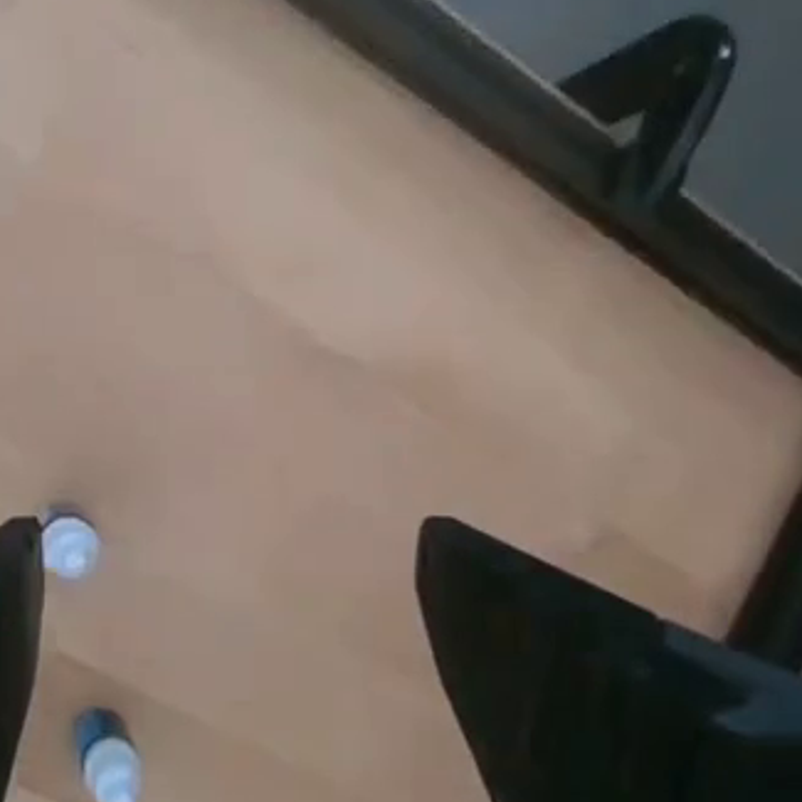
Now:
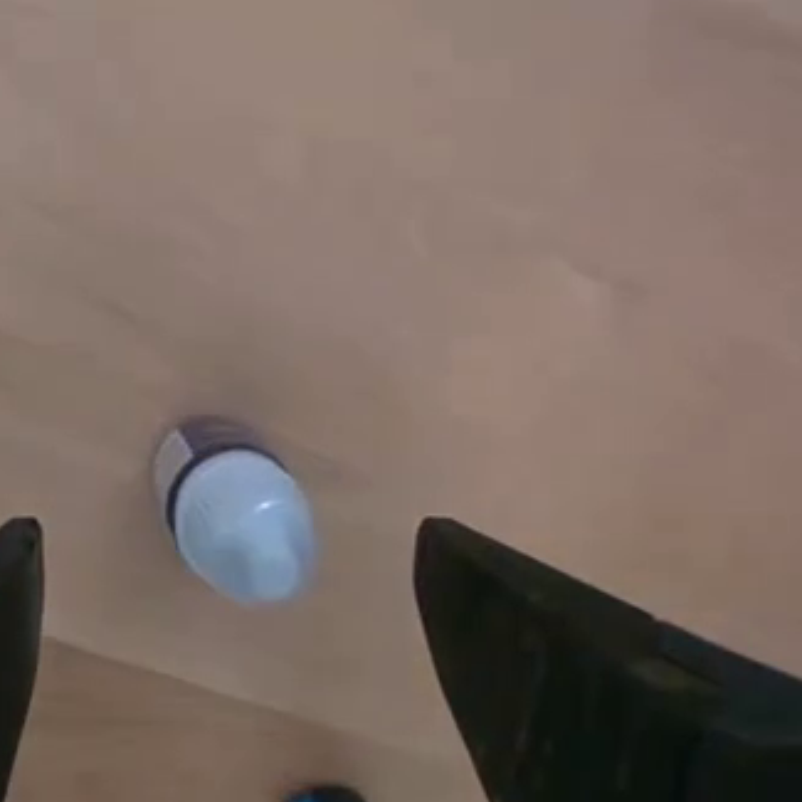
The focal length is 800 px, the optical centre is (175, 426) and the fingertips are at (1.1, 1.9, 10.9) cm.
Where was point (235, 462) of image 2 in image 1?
[74, 519]
